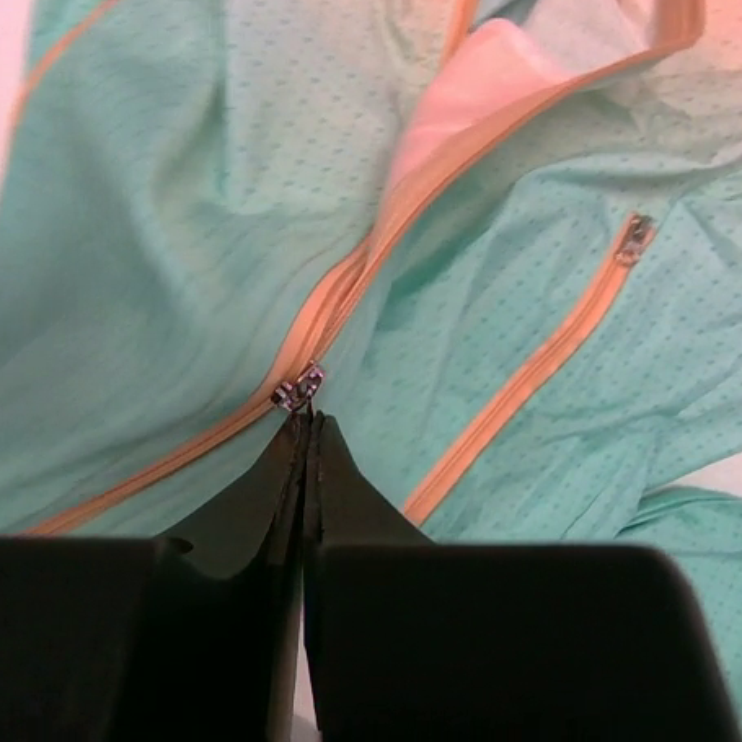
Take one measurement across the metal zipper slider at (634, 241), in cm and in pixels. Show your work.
Physical size ≈ 2.3 cm
Edge pixels: (625, 265), (646, 215)
Size in pixels = sqrt((646 - 625)^2 + (265 - 215)^2) = 54 px
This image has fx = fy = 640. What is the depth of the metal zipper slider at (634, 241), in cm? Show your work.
Distance from the camera = focal length * physical size / size in pixels = 640 * 2.3 / 54 = 27.3 cm
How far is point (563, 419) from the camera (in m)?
0.25
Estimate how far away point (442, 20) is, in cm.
25.1
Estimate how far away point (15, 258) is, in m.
0.27
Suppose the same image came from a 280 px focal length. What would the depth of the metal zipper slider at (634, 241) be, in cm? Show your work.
Distance from the camera = focal length * physical size / size in pixels = 280 * 2.3 / 54 = 11.9 cm
